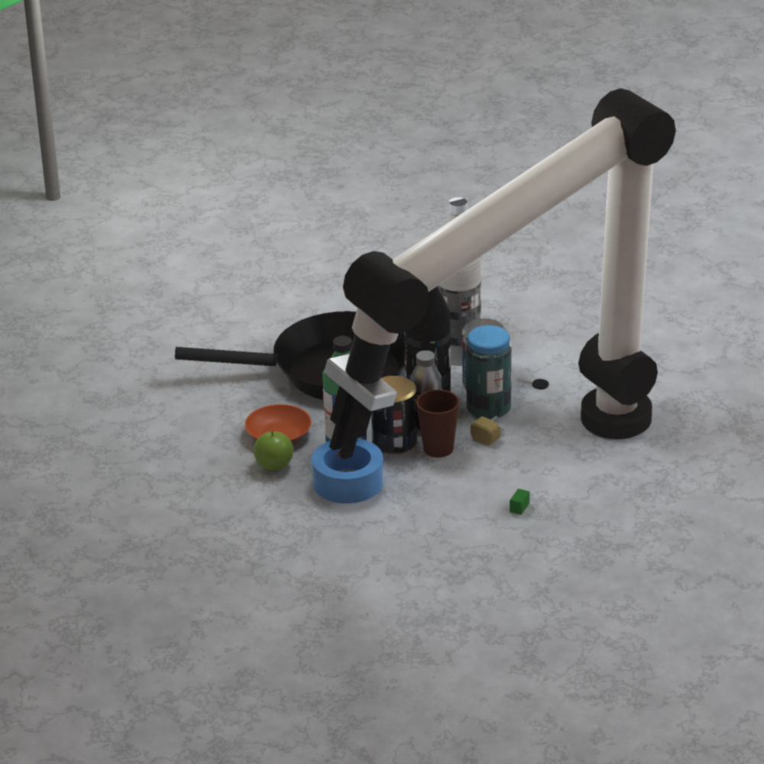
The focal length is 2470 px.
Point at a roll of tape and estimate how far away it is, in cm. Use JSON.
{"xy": [351, 481], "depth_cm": 389.3}
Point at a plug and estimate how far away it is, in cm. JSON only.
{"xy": [486, 430], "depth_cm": 402.2}
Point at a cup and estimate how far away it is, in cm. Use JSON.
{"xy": [438, 421], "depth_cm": 396.5}
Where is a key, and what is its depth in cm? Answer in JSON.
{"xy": [536, 383], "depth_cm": 418.4}
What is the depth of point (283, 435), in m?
3.984
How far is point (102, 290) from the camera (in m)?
4.475
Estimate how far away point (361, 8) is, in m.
5.447
